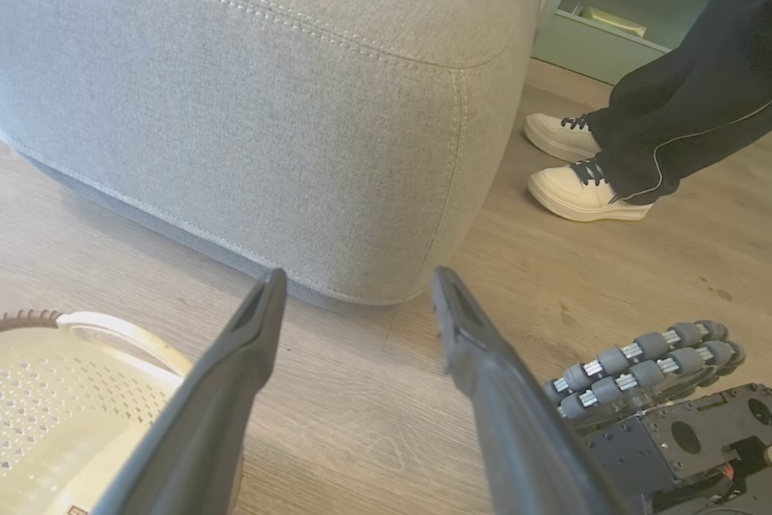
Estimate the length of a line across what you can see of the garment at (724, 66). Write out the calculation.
Actual size ≈ 20.0 cm
Opposite edges: (694, 25), (770, 130)
Size in the image = sqrt((770 - 694)^2 + (130 - 25)^2) = 130 px
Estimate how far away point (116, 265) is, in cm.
46.9
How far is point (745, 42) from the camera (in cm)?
48.3
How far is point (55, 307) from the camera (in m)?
0.415
